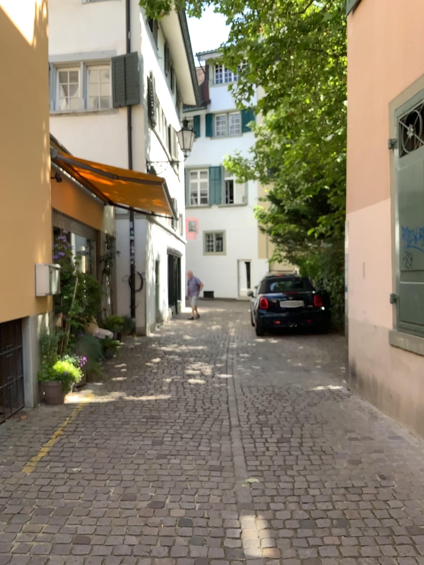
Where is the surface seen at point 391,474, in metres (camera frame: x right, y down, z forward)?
(1.26, 1.37, 3.36)

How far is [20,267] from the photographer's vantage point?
15.6ft

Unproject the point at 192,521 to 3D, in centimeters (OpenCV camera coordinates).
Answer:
(-12, 141, 280)

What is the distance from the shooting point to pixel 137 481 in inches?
131

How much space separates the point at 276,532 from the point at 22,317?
11.1 feet

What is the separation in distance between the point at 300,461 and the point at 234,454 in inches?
20.8

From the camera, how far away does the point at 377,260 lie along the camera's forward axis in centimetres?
486

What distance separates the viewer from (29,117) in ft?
16.4

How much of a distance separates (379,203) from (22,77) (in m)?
3.86

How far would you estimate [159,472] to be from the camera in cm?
347

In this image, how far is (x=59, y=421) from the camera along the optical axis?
4.63 meters

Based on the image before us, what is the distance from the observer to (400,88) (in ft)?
14.0

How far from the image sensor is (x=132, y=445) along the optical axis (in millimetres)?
4000

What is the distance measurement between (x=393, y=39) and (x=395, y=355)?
3010 millimetres

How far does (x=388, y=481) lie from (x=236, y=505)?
1.10 m

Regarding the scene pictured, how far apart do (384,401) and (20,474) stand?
3.37 metres

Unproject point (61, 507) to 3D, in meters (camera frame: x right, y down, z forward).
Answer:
(-0.93, 1.40, 2.93)

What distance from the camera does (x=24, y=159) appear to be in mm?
4906
